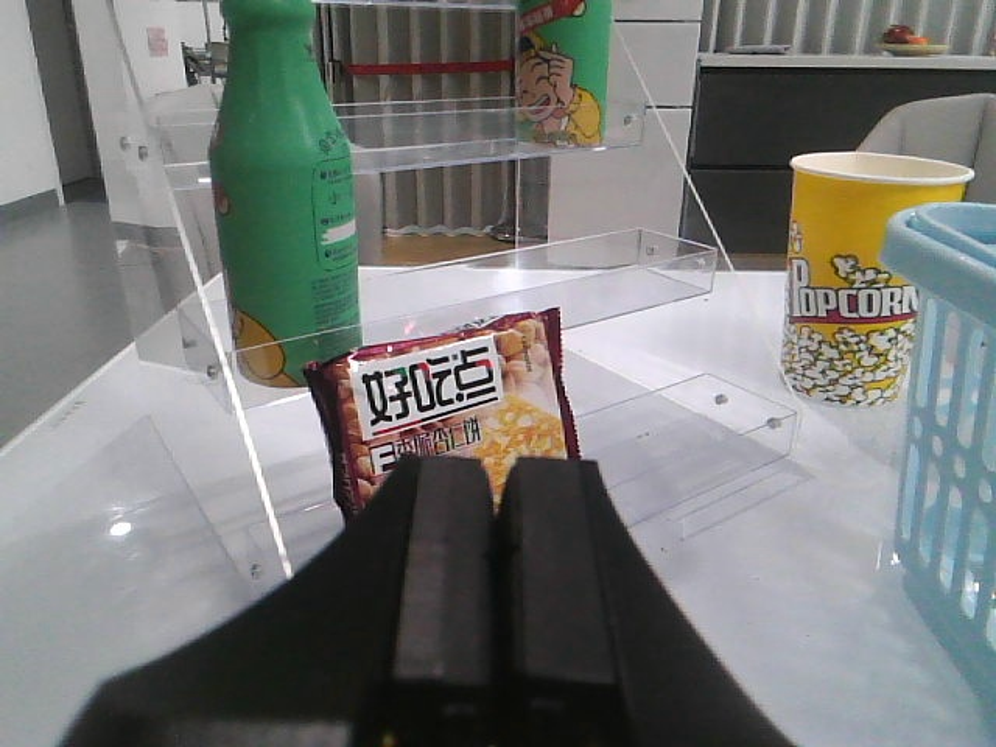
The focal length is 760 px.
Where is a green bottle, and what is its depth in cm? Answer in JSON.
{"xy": [284, 204], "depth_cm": 34.9}
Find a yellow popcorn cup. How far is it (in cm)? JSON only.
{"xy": [855, 273], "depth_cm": 54.5}
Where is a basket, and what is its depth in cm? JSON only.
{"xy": [950, 391], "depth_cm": 33.5}
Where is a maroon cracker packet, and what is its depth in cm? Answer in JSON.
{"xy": [453, 408], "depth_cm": 37.2}
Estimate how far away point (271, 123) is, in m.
0.341
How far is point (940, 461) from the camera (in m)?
0.350
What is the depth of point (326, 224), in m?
0.361
